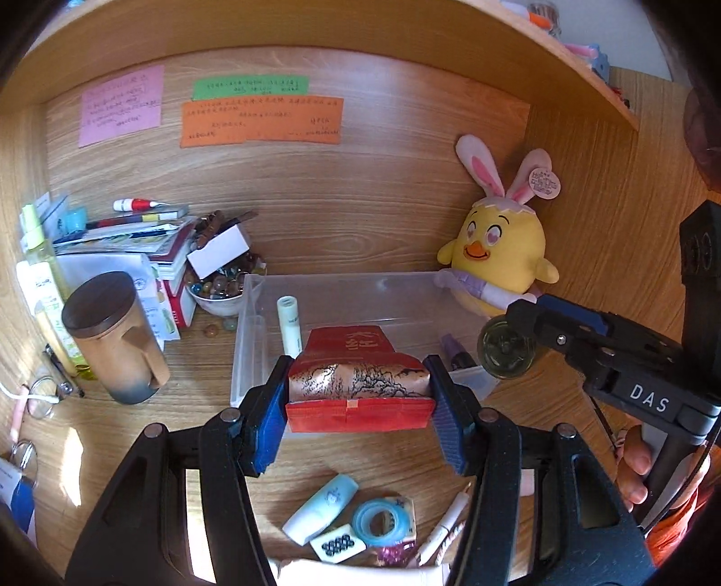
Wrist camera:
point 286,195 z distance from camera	351 millimetres
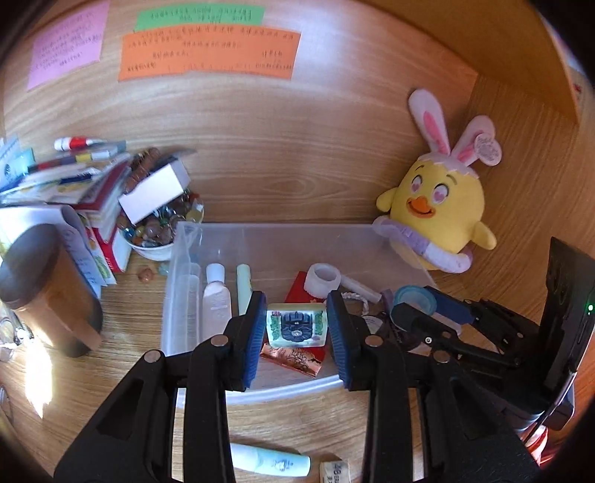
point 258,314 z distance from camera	103 millimetres
